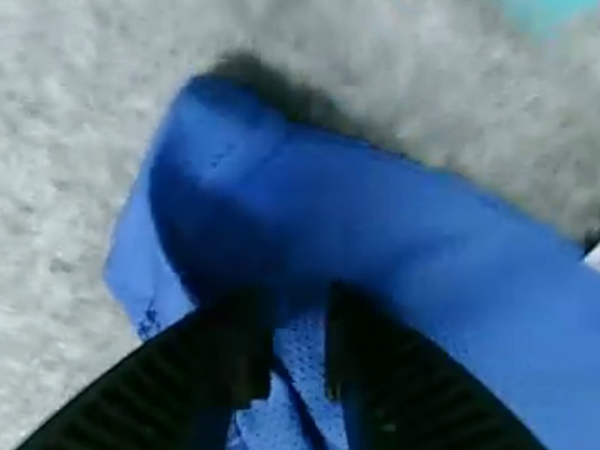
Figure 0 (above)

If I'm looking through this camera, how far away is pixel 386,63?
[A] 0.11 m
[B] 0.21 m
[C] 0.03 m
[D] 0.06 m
[A]
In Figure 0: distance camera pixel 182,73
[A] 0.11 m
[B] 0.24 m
[A]
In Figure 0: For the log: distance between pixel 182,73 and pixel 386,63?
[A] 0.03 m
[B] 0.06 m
[A]
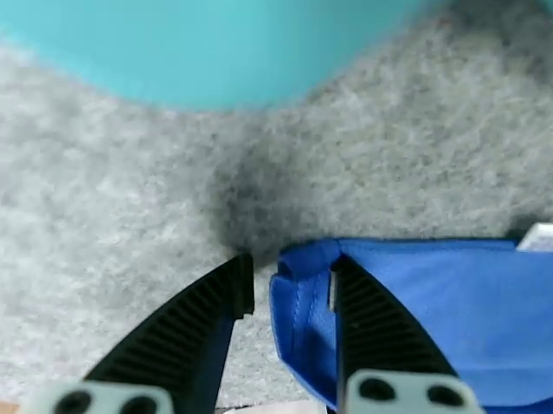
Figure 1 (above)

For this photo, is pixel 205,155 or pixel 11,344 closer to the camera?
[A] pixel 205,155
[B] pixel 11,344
[A]
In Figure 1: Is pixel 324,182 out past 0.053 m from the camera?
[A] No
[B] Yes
[B]
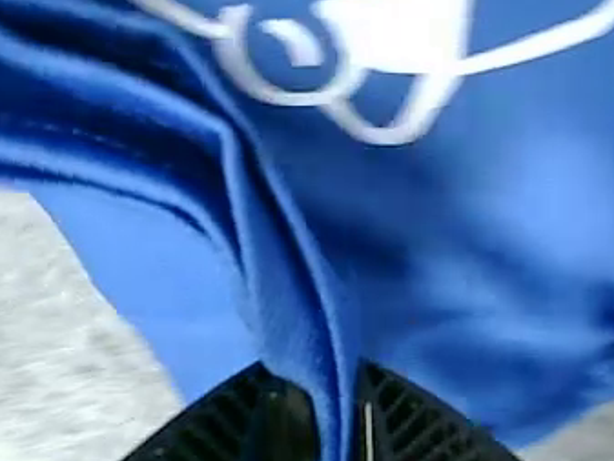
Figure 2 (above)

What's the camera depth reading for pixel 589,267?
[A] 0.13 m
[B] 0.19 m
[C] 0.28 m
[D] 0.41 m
[B]
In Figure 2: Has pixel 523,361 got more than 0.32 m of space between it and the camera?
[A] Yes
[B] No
[B]
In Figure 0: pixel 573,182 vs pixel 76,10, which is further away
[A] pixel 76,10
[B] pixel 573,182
[B]
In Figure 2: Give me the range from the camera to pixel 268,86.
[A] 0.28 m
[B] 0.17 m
[B]
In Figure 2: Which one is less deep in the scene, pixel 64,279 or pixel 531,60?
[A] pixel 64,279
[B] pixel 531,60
[B]
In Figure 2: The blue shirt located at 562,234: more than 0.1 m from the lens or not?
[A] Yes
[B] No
[A]
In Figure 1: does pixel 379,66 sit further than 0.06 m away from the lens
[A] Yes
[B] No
[A]
